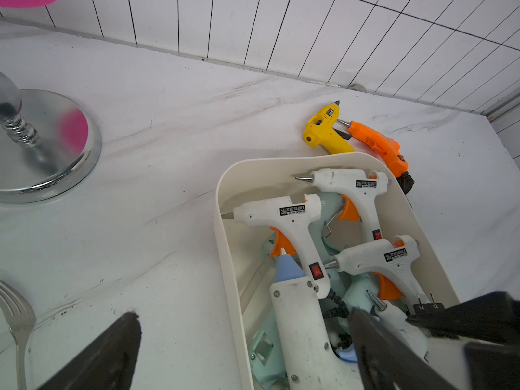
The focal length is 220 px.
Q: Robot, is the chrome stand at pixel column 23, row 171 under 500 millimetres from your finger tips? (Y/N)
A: Y
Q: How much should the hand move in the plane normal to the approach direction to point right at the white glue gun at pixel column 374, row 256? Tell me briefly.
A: Shift 15.6 centimetres right and 8.2 centimetres down.
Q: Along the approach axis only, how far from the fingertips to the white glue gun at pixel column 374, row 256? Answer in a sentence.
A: Moving straight along its axis, the tool tip reaches the level of the white glue gun at pixel column 374, row 256 after 13.0 centimetres.
